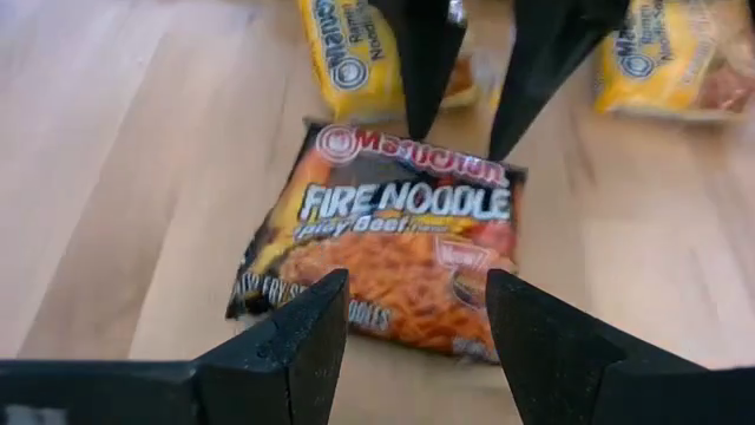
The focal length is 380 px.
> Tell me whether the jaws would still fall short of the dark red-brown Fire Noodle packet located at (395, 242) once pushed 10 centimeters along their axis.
no
